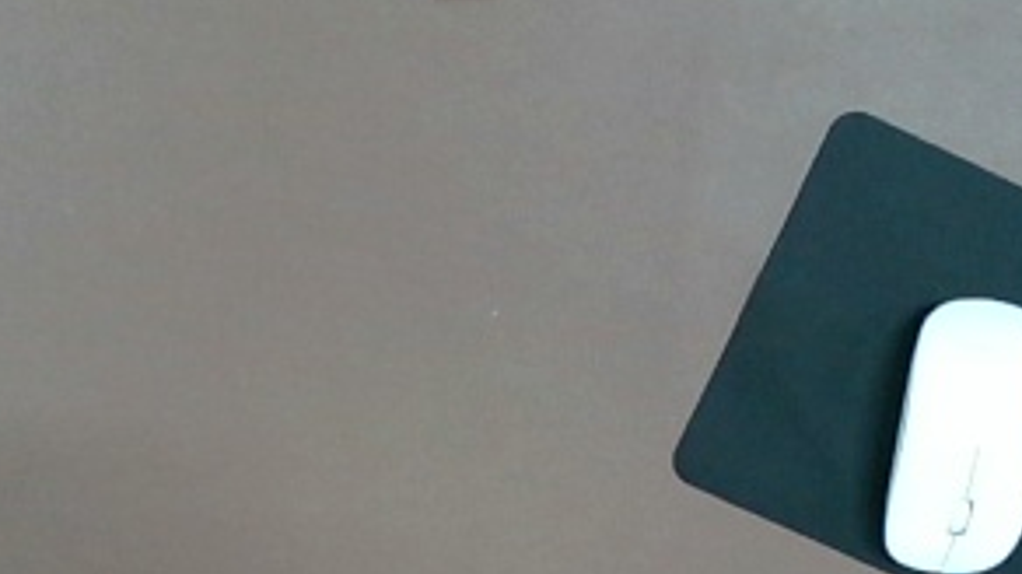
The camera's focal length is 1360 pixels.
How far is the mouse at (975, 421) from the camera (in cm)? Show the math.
True size ≈ 11.0 cm
Endpoints: (949, 573), (997, 301)
Apparent size = √((997 - 949)² + (573 - 301)²) = 276 px
Depth = focal length · true size / apparent size = 1360 · 11.0 / 276 = 54.2 cm
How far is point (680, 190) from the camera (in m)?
0.54
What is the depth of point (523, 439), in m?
0.56
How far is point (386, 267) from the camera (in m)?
0.55
